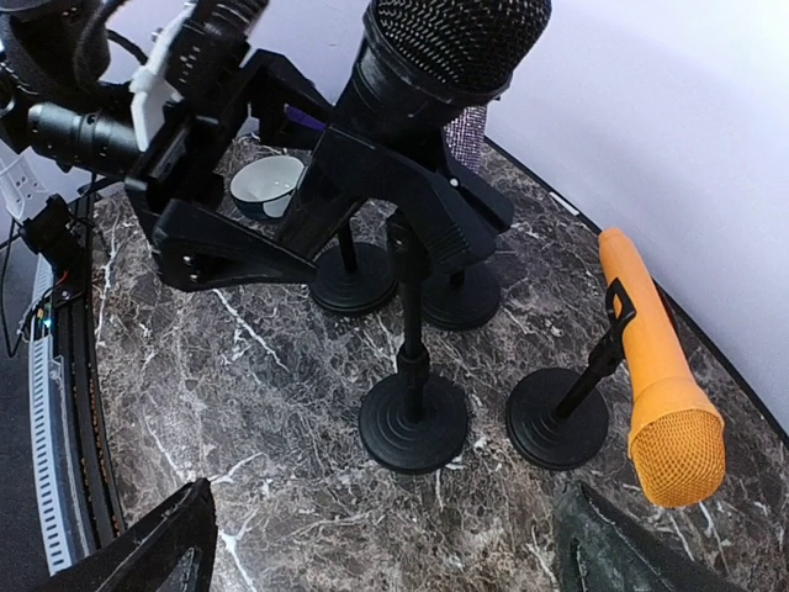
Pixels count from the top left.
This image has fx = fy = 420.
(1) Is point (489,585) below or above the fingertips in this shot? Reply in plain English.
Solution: In the shot, point (489,585) is below the fingertips.
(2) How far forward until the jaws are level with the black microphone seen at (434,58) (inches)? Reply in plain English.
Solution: Along the gripper's pointing direction, the black microphone seen at (434,58) lies ahead of the fingertips by 2.6 inches.
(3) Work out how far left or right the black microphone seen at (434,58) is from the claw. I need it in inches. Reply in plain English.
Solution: Taken left-right from the claw, the black microphone seen at (434,58) is located 0.6 inches right.
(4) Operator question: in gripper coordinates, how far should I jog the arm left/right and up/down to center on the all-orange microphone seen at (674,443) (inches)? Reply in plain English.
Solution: The alignment correction needed for the all-orange microphone seen at (674,443) in the gripper's own frame is 4.9 inches right and 1.3 inches down.
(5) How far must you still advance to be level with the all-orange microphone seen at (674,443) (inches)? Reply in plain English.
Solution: For the fingertips to be even with the all-orange microphone seen at (674,443), the arm must advance 1.7 inches.
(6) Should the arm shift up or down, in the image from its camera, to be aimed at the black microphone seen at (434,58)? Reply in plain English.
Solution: To aim directly at the black microphone seen at (434,58), the end effector must shift, in its own camera frame, up.
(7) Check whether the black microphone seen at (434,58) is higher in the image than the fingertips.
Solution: Yes.
